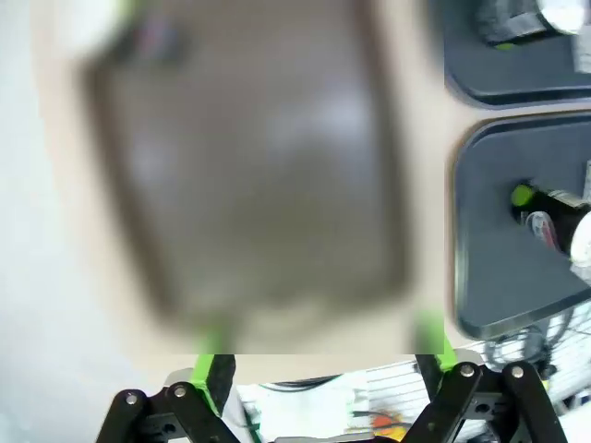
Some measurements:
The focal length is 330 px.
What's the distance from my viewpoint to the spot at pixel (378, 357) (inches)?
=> About 15.6 in.
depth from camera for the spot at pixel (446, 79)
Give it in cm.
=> About 27.3 cm.
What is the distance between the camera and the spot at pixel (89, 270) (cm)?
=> About 36.7 cm.
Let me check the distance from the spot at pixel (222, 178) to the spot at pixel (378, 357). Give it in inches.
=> About 11.3 in.
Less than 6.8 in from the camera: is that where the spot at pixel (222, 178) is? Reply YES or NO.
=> NO.
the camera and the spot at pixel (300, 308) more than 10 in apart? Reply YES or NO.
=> YES.
